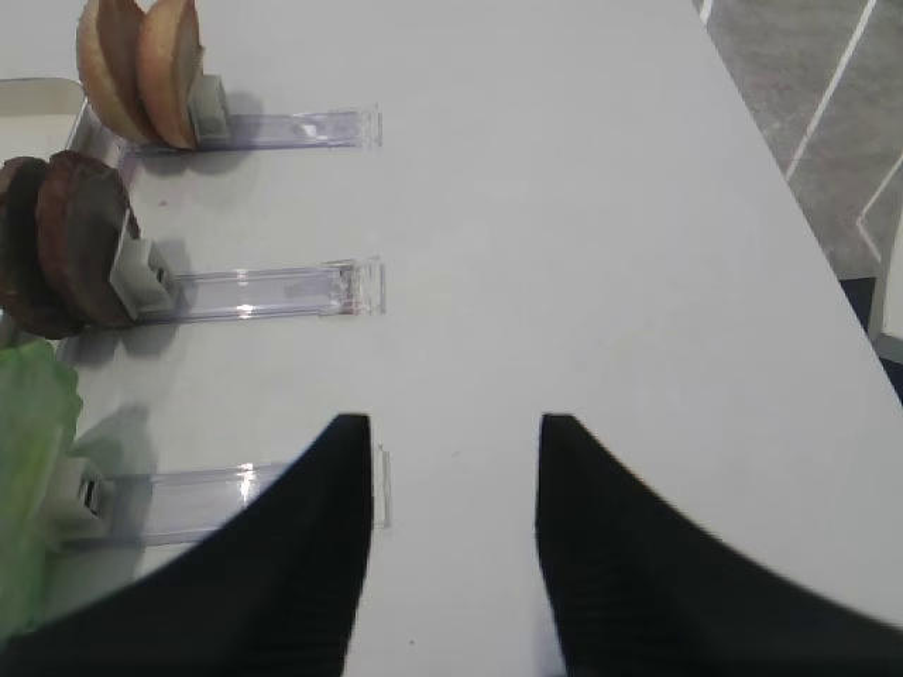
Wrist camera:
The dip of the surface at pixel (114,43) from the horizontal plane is 60 degrees.
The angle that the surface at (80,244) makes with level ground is 89 degrees.
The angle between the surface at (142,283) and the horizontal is 89 degrees.
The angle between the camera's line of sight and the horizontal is 55 degrees.
